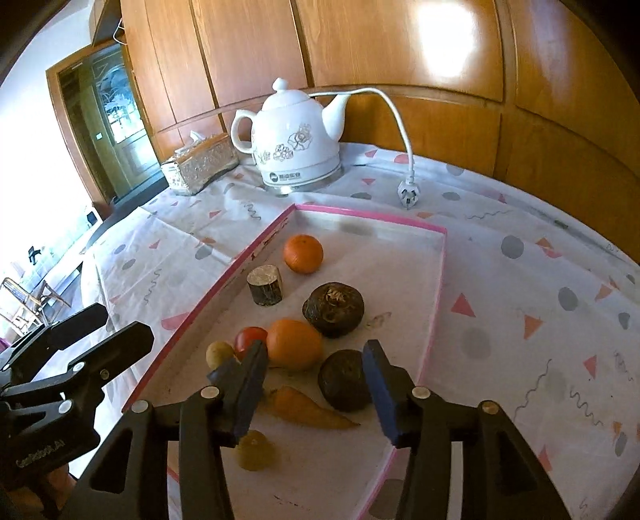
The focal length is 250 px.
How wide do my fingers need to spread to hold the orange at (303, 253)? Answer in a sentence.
The orange at (303, 253) is roughly 1.5 inches across.

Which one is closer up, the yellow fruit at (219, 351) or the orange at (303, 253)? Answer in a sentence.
Between the yellow fruit at (219, 351) and the orange at (303, 253), the lens is nearest to the yellow fruit.

